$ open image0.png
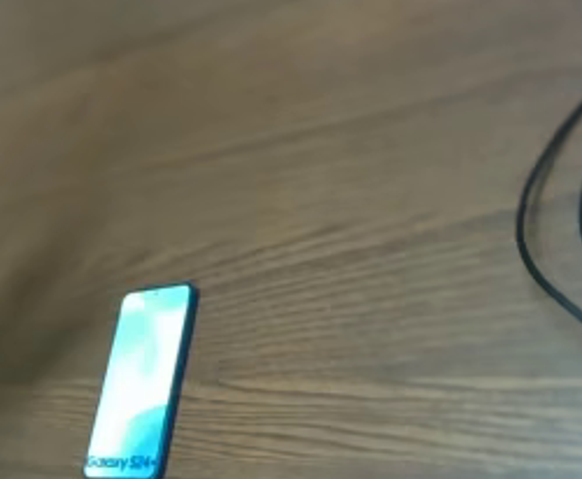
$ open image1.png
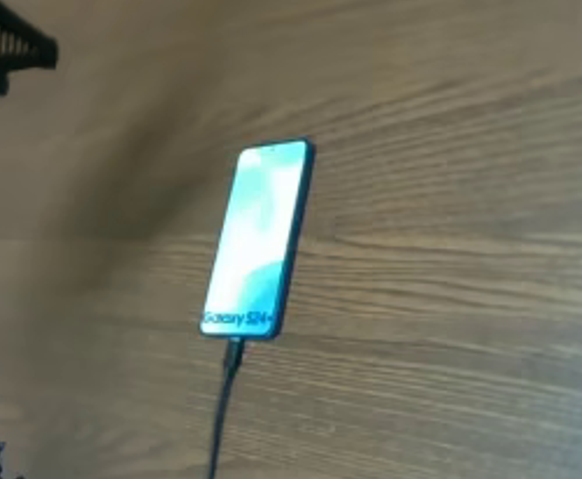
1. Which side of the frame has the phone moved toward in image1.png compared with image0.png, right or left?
right
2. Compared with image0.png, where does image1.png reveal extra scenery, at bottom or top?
bottom
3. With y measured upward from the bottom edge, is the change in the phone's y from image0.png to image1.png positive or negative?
positive
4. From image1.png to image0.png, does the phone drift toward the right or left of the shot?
left
